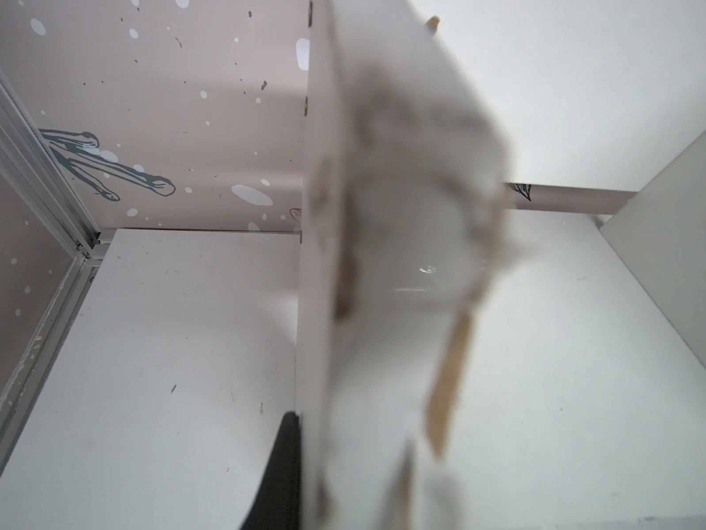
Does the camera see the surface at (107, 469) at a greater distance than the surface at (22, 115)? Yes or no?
No.
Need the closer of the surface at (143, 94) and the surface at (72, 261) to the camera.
surface at (143, 94)
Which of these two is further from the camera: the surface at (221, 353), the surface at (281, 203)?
surface at (281, 203)
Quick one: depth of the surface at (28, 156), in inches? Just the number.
13.2
